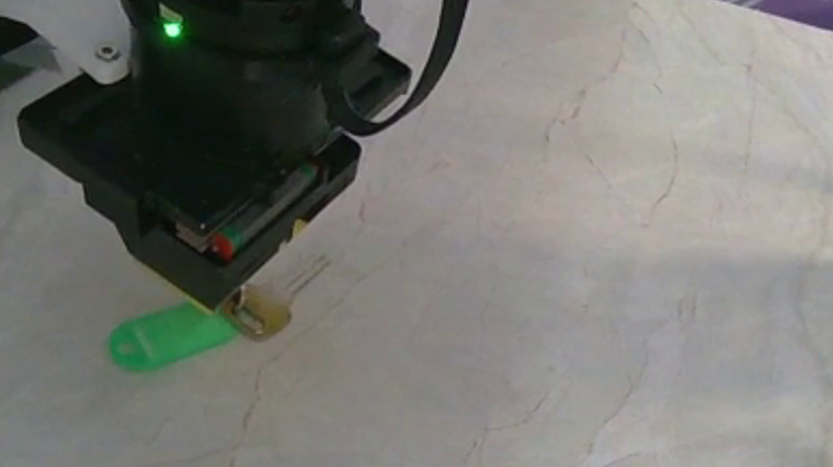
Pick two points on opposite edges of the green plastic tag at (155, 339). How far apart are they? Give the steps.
Actual size ≈ 4.2 cm
Endpoints: (110, 355), (225, 317)
Size in the image = √((225 - 110)² + (355 - 317)²) = 121 px
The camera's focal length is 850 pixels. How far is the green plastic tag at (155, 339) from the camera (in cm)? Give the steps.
Distance from the camera = focal length · actual size / size in the image = 850 · 4.2 / 121 = 29.5 cm
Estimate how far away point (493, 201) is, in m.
0.396
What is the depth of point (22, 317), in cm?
31.0
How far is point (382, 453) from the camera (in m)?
0.296
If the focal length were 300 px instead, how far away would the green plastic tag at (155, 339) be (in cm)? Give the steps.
Distance from the camera = focal length · actual size / size in the image = 300 · 4.2 / 121 = 10.4 cm
